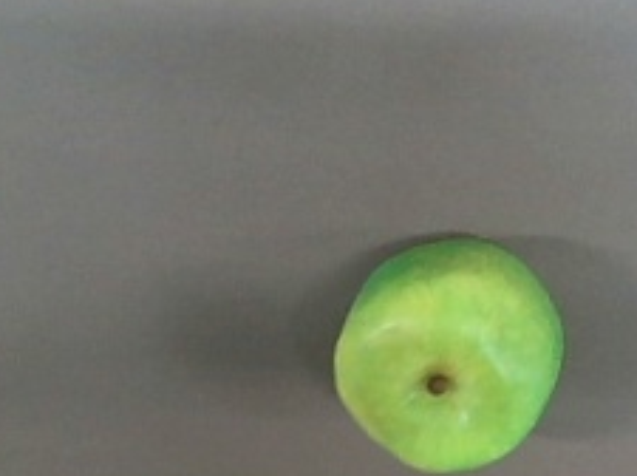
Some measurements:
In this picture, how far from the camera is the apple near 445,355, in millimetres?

358 millimetres

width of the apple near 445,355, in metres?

0.075 metres

